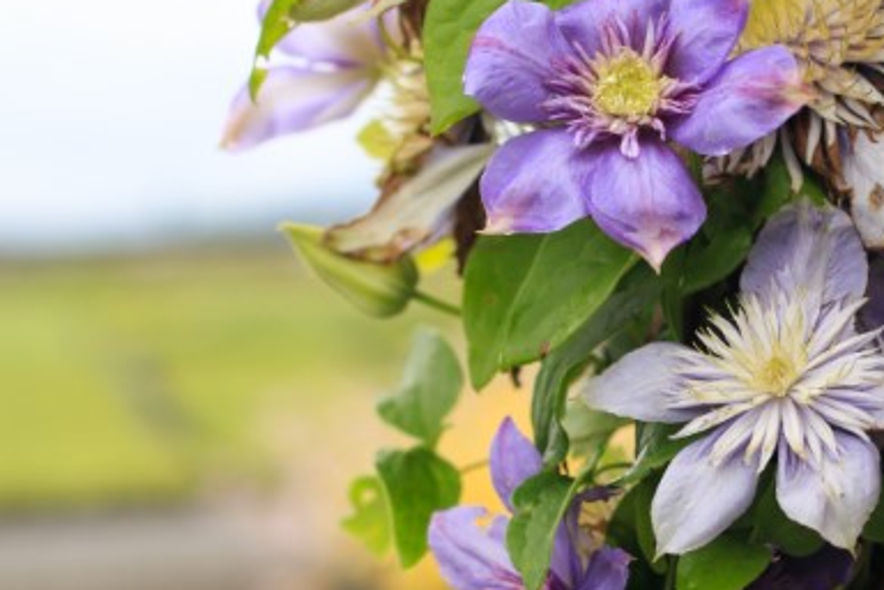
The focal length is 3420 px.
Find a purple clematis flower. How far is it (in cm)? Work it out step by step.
Location: (776, 392)
Edge pixels: (671, 551), (859, 247)
Size in the image = √((859 - 671)² + (551 - 247)²) = 357 px
Real size ≈ 9.4 cm
Distance from the camera = focal length × real size / size in the image = 3420 × 9.4 / 357 = 90.1 cm
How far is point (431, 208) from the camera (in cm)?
100.5
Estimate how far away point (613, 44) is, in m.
0.906
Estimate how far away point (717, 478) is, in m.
0.894
